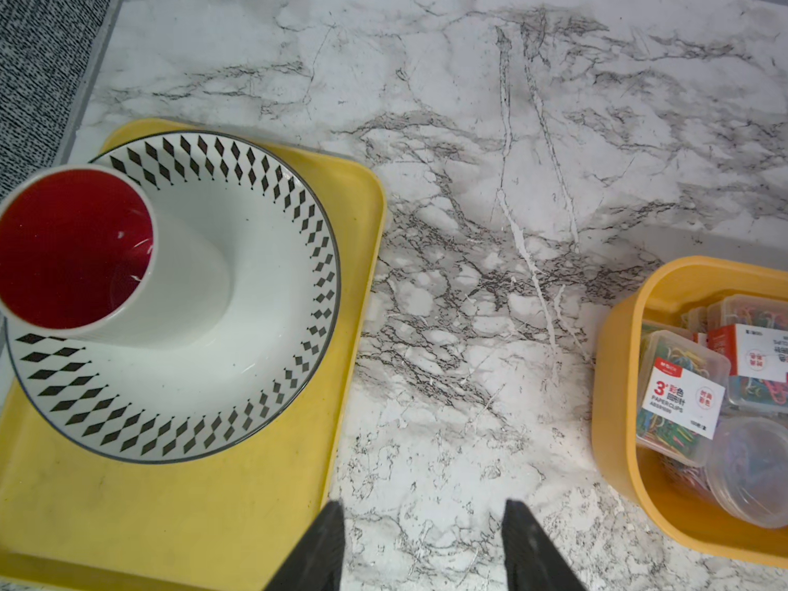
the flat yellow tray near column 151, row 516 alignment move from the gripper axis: left by 177 millimeters / down by 125 millimeters
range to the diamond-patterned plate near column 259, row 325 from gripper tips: 194 millimeters
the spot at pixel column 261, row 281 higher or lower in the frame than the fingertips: higher
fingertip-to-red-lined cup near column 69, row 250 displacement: left by 198 millimeters / up by 32 millimeters / forward by 131 millimeters
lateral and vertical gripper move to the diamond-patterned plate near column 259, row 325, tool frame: left by 112 millimeters / down by 27 millimeters
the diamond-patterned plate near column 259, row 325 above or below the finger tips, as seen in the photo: above
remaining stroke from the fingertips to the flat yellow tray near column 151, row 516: 89 millimeters
